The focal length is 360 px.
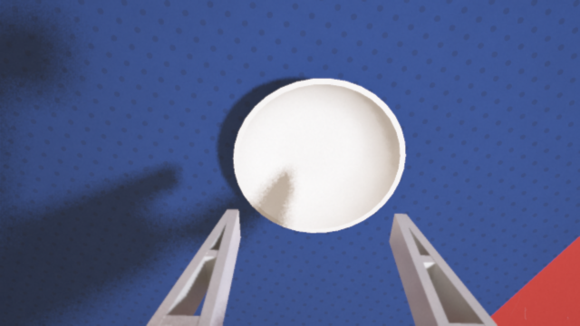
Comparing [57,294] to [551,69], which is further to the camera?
[57,294]

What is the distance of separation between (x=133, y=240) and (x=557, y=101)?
317 millimetres

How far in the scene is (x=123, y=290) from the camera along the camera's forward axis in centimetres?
30.5

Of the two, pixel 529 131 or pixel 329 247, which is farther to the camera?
pixel 329 247

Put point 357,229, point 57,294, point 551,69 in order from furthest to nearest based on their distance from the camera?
point 57,294 > point 357,229 > point 551,69

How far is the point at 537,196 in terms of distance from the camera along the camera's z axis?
264 millimetres

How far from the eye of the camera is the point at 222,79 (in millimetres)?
224

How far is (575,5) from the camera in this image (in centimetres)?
20.6

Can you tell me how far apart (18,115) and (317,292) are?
0.845ft

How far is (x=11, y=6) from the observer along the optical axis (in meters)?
0.205

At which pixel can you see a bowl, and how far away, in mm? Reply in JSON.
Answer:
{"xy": [319, 155], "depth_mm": 244}

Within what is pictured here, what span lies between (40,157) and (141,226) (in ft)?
0.276

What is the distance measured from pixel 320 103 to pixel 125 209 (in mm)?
165

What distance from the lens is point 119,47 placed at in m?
0.216

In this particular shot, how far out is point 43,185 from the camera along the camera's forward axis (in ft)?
0.848

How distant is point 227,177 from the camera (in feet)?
0.839

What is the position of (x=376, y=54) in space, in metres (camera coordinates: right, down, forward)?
(0.053, -0.066, 0.218)

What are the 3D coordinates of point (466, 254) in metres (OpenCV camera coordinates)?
(0.142, 0.073, 0.288)
